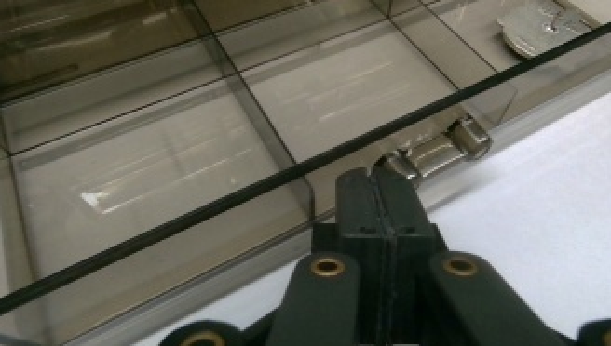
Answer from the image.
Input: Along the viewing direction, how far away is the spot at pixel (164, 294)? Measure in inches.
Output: It's 3.6 inches away.
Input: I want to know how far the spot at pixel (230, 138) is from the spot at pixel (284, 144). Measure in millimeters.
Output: I'd say 19 millimeters.
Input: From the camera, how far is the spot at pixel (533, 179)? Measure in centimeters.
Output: Around 12.2 centimeters.
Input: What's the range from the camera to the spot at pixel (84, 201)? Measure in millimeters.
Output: The spot at pixel (84, 201) sits about 123 millimeters away.
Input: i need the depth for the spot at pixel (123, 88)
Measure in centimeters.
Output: Looks like 14.9 centimeters.
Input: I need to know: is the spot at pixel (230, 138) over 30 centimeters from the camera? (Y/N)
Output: N.
